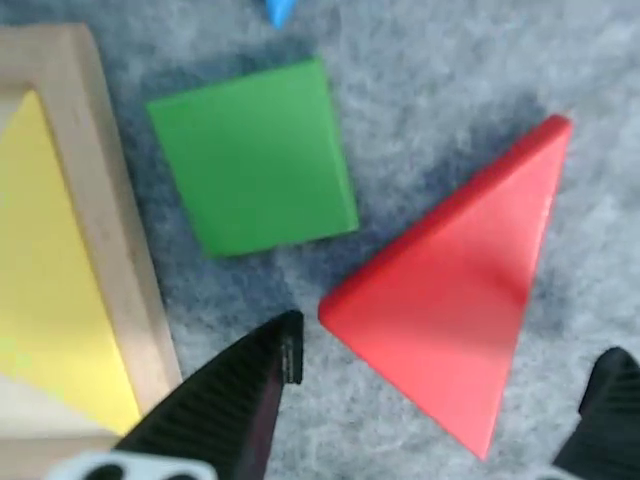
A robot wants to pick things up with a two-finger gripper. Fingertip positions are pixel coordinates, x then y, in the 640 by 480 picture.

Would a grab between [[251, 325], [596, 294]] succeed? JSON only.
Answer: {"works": true}

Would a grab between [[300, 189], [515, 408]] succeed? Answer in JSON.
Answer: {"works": false, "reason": "slips"}

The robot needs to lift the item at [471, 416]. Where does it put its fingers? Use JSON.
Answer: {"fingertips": [[257, 342], [607, 274]]}

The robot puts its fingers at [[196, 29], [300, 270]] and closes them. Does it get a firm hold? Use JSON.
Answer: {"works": true}

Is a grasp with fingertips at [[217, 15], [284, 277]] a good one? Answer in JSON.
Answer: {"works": true}

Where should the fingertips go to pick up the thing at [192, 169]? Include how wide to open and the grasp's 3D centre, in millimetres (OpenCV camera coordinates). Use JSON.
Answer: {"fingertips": [[190, 251], [351, 43]], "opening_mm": 59, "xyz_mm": [-15, -18, 98]}

